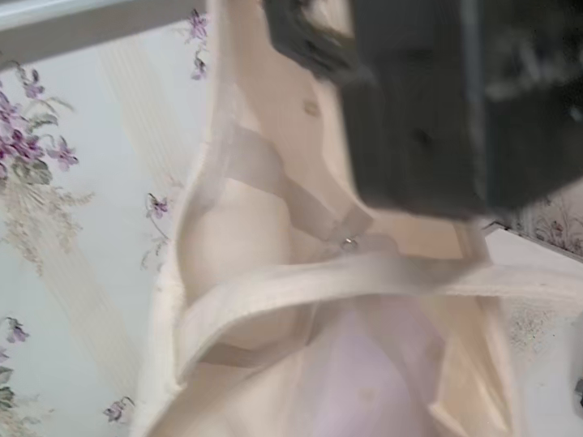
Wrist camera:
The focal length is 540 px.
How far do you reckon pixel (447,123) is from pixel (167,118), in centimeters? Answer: 54.9 cm
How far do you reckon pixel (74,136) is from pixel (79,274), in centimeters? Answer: 11.9 cm
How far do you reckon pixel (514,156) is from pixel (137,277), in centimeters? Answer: 58.0 cm
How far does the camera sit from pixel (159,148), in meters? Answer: 0.596 m
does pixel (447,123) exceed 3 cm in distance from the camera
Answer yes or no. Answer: Yes
